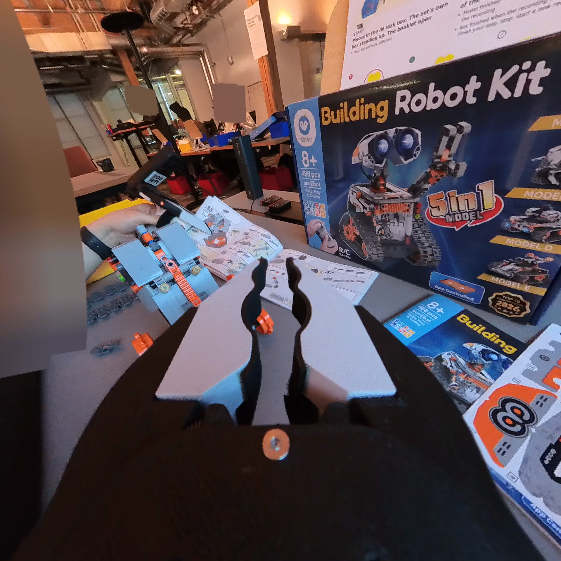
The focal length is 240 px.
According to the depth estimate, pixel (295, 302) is 4.2in from the camera.
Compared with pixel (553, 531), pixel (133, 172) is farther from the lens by 56.4in.
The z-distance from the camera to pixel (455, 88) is 7.4in.
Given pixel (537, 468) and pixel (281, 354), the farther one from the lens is pixel (281, 354).
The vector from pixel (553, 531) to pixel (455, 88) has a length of 11.8in.
